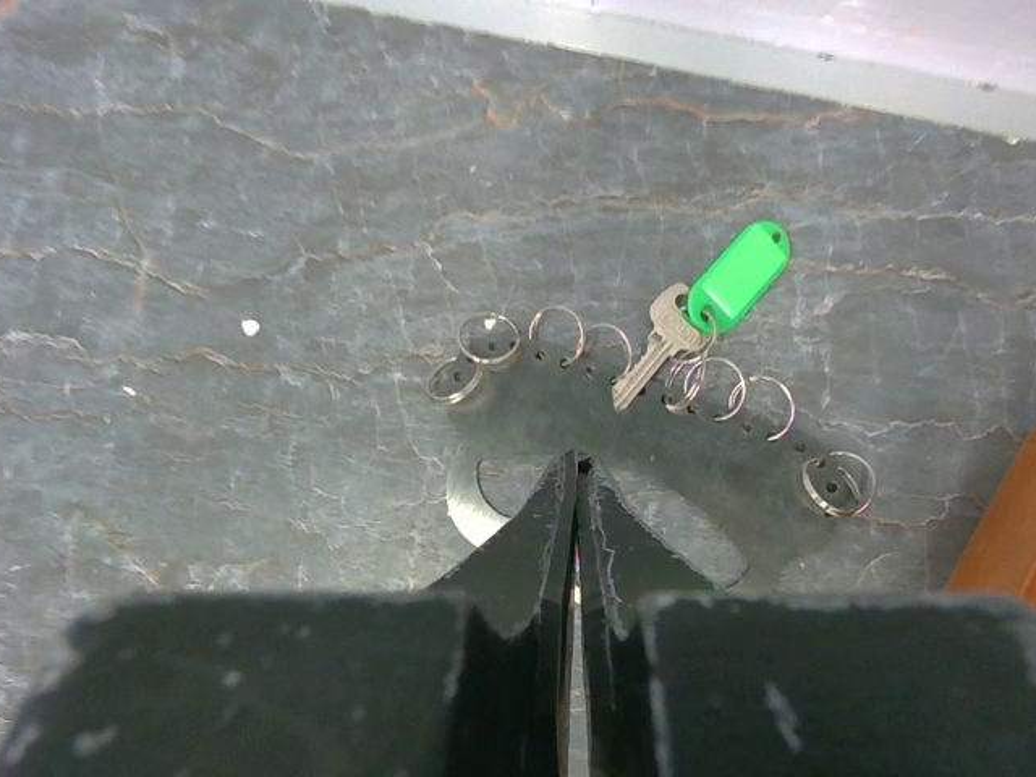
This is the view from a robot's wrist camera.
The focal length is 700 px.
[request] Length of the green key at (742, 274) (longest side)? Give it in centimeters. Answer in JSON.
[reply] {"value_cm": 5.2}
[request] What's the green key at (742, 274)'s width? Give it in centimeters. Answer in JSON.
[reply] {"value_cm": 2.1}
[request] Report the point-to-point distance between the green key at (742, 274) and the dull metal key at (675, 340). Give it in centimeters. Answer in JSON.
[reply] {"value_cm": 3.5}
